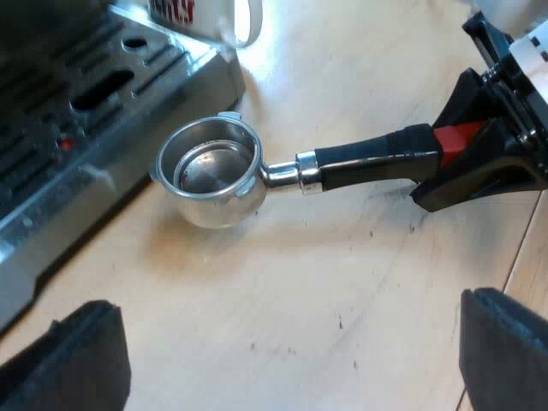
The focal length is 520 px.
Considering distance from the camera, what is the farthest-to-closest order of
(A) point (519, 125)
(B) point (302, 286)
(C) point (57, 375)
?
(B) point (302, 286)
(A) point (519, 125)
(C) point (57, 375)

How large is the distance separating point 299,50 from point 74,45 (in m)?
0.214

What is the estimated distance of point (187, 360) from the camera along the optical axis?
0.310 m

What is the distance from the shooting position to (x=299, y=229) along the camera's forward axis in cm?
37.7

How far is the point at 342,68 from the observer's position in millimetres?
504

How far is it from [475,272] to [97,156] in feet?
0.875

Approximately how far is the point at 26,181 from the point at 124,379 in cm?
23.7

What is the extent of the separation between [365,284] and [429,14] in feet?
1.207

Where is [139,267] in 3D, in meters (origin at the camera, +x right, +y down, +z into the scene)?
(-0.094, 0.033, 0.347)

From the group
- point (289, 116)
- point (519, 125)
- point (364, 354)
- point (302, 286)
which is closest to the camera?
point (519, 125)

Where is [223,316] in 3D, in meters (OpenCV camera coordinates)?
(-0.037, 0.062, 0.329)

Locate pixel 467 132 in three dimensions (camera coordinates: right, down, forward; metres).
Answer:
(0.107, -0.049, 0.300)

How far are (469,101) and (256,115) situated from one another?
20.5 cm

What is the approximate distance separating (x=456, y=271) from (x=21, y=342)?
0.283m

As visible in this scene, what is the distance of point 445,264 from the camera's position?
367 millimetres

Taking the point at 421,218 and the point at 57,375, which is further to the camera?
the point at 421,218

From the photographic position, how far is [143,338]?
12.46 inches

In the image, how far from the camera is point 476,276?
1.189 ft

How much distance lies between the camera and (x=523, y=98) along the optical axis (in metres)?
0.267

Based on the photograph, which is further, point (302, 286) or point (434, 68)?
point (434, 68)

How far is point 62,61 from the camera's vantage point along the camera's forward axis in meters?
0.389

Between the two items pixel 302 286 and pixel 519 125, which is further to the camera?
pixel 302 286

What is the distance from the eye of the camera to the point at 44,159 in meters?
0.326
